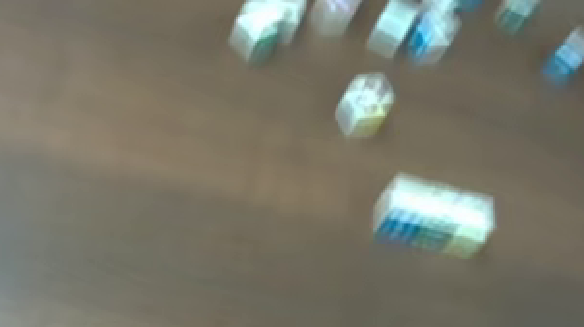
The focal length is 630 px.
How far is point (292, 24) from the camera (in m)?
0.591
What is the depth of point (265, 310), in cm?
44.7
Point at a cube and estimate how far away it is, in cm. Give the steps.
Position in the image: (368, 97)
Edge pixels: (344, 94), (386, 118)
Span in the image = sqrt((386 - 344)^2 + (118 - 94)^2) = 48 px
Actual span ≈ 4.3 cm
Depth = focal length * actual span / span in the image = 630 * 4.3 / 48 = 56.4 cm
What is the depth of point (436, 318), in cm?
48.8
